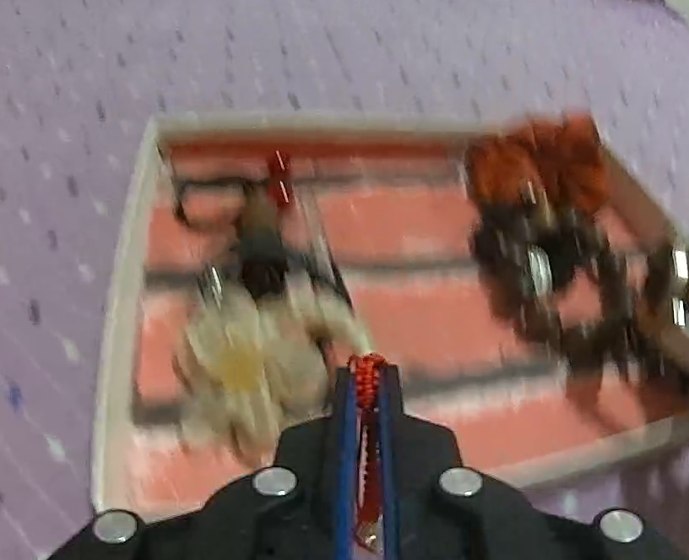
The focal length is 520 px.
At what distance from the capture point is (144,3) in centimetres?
56.4

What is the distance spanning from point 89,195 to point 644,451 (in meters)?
0.33

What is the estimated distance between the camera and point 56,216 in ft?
0.92

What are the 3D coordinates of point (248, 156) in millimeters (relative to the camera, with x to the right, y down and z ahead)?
(-62, -78, 323)

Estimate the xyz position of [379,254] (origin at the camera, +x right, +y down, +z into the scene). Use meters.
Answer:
(0.019, -0.014, 0.287)

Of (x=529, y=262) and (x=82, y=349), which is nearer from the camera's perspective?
(x=82, y=349)

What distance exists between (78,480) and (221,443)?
62mm

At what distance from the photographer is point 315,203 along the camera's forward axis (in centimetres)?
31.1

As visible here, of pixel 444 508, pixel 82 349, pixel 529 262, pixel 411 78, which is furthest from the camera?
pixel 411 78

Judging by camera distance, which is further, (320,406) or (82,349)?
(82,349)

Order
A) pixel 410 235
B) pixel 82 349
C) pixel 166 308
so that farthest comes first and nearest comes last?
pixel 410 235
pixel 166 308
pixel 82 349

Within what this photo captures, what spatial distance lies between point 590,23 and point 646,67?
0.18m

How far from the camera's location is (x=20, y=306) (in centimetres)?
23.2

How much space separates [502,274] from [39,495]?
0.25m

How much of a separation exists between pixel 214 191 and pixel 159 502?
0.623 feet

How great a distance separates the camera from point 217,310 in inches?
8.37

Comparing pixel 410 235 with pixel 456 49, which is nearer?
pixel 410 235

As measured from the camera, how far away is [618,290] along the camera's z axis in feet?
0.88

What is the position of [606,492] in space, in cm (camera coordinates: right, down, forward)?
(11.3, 9.5, 19.4)

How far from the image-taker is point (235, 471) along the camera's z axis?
0.630 feet

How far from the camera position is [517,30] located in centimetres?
61.2

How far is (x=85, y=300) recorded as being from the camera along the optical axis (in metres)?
0.24

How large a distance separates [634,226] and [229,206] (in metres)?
0.28
